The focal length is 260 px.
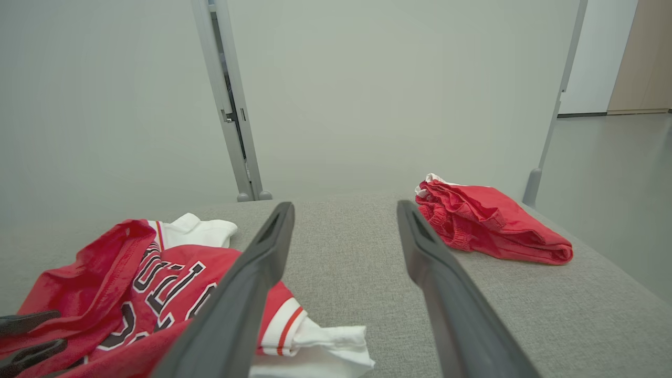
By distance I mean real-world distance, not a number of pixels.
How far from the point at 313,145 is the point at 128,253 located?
592 millimetres

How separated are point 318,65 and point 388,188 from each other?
43.4 cm

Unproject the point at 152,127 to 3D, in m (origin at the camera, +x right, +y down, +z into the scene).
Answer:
(-0.525, -0.174, 0.733)

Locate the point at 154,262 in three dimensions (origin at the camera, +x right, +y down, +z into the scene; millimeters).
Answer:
(-173, 71, 244)

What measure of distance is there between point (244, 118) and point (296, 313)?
26.83 inches

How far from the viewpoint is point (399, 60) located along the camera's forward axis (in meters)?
0.71

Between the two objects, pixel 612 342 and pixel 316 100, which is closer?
pixel 612 342

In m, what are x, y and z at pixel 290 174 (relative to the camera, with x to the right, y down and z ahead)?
(-0.144, -0.044, 0.826)

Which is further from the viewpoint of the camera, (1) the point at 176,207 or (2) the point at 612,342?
(1) the point at 176,207

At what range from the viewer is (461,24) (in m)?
0.69

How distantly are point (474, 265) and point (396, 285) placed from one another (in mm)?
101

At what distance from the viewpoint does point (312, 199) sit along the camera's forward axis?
19.21 inches

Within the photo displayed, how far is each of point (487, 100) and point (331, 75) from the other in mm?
479

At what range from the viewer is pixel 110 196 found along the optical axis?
80.4 centimetres

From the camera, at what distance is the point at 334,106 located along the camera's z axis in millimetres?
749

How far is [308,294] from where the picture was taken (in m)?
0.27

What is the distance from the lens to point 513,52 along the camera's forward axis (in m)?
0.72

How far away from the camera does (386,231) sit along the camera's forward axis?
0.37 m

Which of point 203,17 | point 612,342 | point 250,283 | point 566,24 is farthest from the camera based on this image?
point 566,24

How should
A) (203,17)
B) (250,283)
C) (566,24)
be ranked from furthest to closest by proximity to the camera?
(566,24)
(203,17)
(250,283)

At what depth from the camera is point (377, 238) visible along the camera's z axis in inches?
13.96

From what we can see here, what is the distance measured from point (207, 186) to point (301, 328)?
2.504ft

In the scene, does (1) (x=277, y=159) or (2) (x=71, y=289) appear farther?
(1) (x=277, y=159)
